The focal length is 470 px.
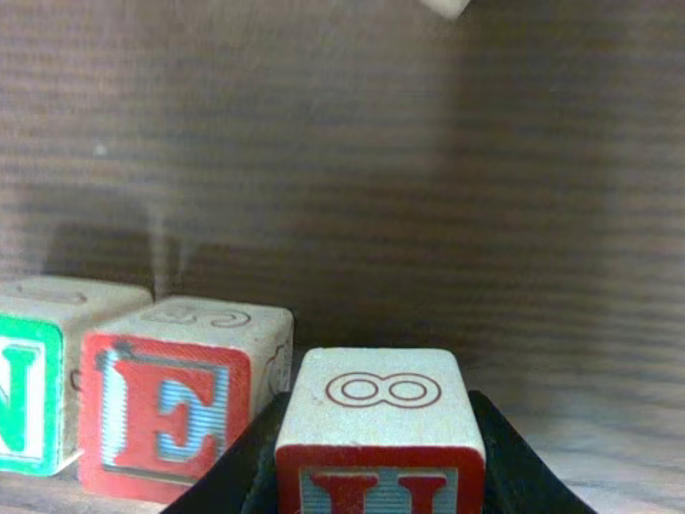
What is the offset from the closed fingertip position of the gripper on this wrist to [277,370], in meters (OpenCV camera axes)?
(-0.018, -0.010, 0.002)

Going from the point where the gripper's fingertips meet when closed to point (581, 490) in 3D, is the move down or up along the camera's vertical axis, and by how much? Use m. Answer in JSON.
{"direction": "down", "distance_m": 0.020}

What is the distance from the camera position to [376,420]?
0.074m

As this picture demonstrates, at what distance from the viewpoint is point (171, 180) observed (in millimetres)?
108

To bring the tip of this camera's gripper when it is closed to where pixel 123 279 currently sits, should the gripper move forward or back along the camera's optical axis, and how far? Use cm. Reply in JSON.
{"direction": "forward", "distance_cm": 1.7}

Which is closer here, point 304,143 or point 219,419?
point 219,419

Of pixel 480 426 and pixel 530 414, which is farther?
pixel 530 414

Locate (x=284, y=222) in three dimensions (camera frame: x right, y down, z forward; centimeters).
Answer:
(-1.3, -0.8, 10.5)

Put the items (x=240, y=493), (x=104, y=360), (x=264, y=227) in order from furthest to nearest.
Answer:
(x=264, y=227)
(x=104, y=360)
(x=240, y=493)

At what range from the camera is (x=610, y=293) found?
0.318 ft

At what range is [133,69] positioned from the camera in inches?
4.18

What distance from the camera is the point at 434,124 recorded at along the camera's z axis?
0.098 m

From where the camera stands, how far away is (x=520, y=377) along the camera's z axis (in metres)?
0.102

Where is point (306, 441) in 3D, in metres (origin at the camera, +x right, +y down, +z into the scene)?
(-0.005, 0.028, 0.070)

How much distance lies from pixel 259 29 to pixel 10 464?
9.8 cm

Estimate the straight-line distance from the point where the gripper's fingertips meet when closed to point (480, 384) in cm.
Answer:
2.8

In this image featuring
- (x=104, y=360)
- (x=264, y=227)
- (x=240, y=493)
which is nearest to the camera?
(x=240, y=493)

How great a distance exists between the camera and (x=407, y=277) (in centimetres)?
10.3

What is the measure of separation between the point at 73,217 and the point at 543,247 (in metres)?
0.108

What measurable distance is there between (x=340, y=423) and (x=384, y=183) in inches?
2.03

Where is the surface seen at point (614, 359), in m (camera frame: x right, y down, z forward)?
(0.060, 0.023, 0.098)

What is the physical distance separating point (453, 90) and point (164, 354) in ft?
0.251

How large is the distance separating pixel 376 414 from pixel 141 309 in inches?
2.19

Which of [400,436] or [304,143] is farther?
[304,143]

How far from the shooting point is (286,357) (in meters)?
0.103

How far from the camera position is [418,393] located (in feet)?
0.264
